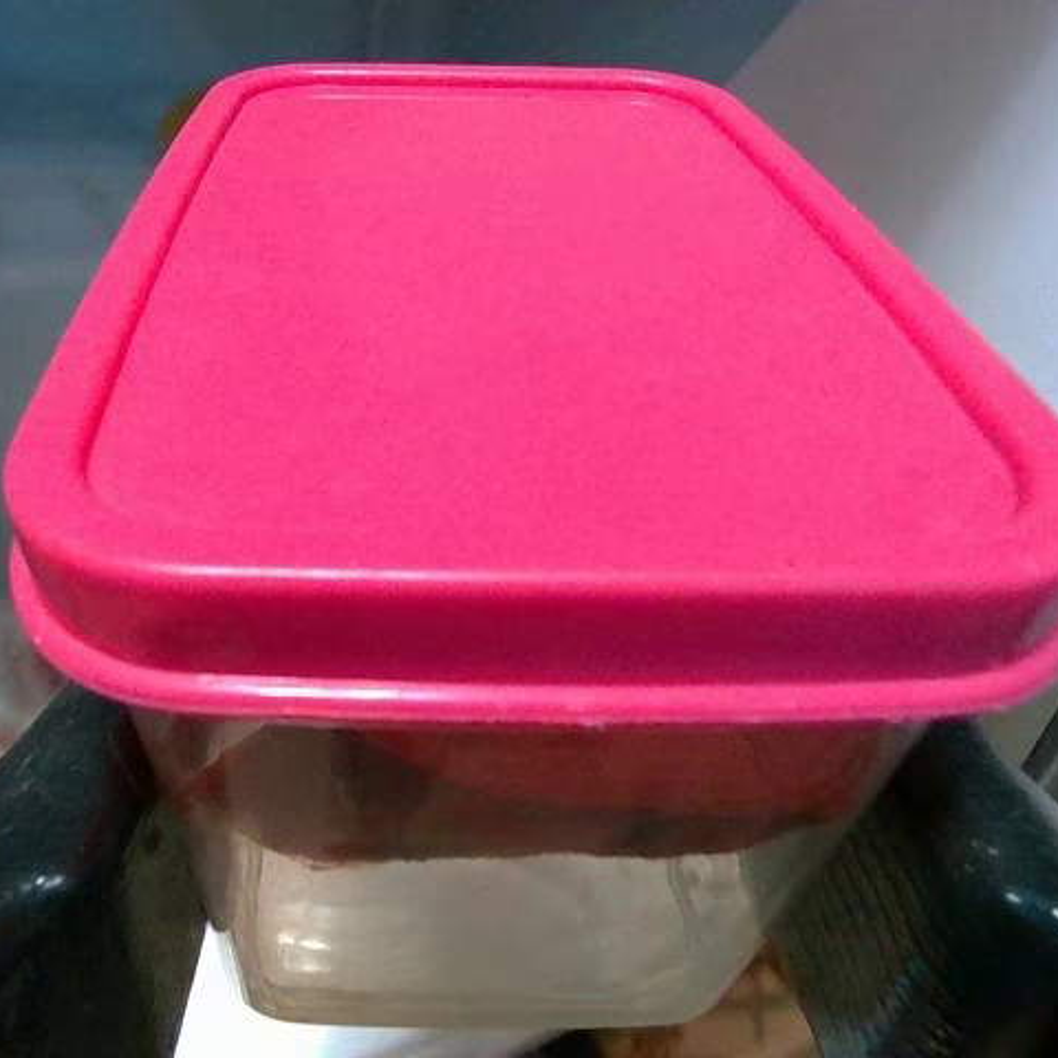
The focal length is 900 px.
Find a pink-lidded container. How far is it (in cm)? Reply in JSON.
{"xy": [525, 501], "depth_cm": 5.5}
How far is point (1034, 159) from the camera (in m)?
0.231
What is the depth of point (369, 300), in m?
0.072
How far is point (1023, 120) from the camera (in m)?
0.230
